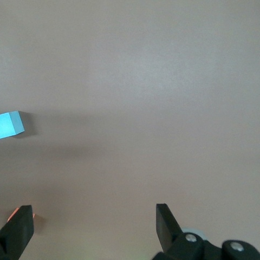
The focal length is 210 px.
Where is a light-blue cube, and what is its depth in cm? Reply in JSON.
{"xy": [6, 125], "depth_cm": 54.5}
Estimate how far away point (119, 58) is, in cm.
56.4
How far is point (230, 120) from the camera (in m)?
0.587
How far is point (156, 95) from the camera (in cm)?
58.0
